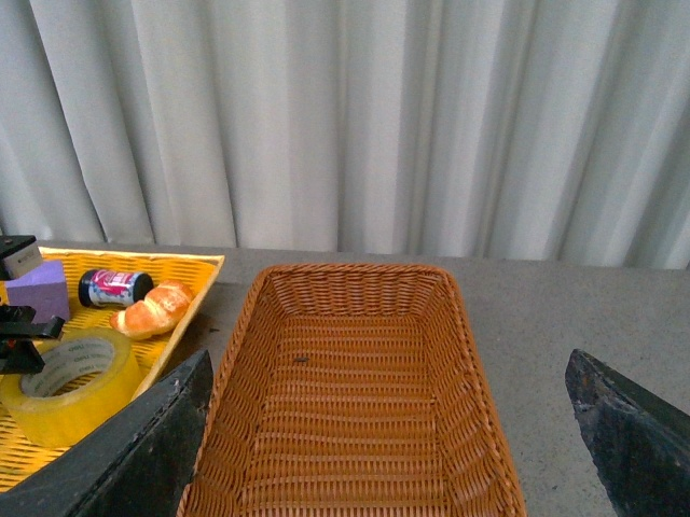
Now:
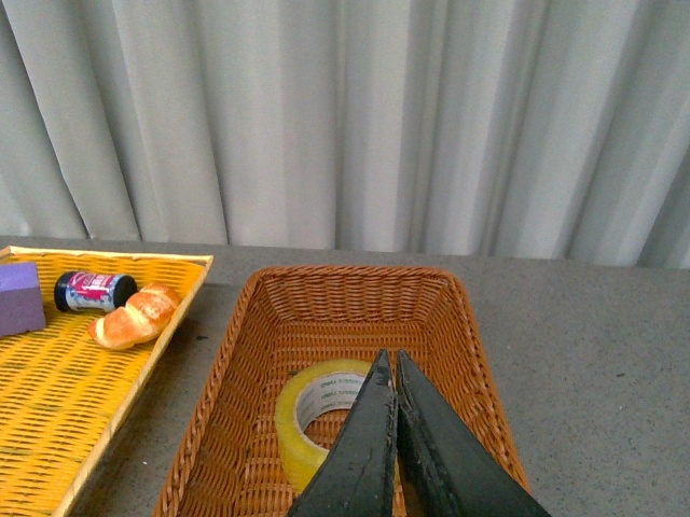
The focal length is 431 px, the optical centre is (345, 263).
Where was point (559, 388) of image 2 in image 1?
[544, 375]
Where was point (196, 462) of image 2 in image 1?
[212, 431]
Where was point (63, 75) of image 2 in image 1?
[88, 90]
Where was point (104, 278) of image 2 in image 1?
[123, 275]
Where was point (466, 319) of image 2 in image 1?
[457, 310]
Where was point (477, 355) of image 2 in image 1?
[466, 341]
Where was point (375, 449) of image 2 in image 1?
on the gripper
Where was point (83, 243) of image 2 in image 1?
[101, 246]
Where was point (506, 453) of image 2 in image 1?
[489, 423]
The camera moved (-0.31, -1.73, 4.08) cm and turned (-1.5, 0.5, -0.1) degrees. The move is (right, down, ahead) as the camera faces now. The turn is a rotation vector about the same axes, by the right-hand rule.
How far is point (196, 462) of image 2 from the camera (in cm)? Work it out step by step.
Same point in image 1: (212, 431)
Lens distortion: small
Corrected for the turn = (212, 431) rotated by (1.5, -0.5, 0.1) degrees = (209, 418)
Disparity in y = 418 - 462 = -44 px
Pixels from centre = 418 - 263 = 155 px
Depth = (focal length · move down - pixels from centre · move ahead) / disparity = (431 · (-1.73) - 155 · 4.08) / (-44) = (-745.63 - 632.4) / (-44) = -1378.03 / (-44) = 31.3 cm
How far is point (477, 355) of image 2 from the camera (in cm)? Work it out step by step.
Same point in image 1: (466, 341)
Lens distortion: small
Corrected for the turn = (466, 341) rotated by (1.5, -0.5, 0.1) degrees = (461, 329)
Disparity in y = 329 - 355 = -26 px
Pixels from centre = 329 - 263 = 66 px
Depth = (focal length · move down - pixels from centre · move ahead) / disparity = (431 · (-1.73) - 66 · 4.08) / (-26) = (-745.63 - 269.28) / (-26) = -1014.91 / (-26) = 39.0 cm
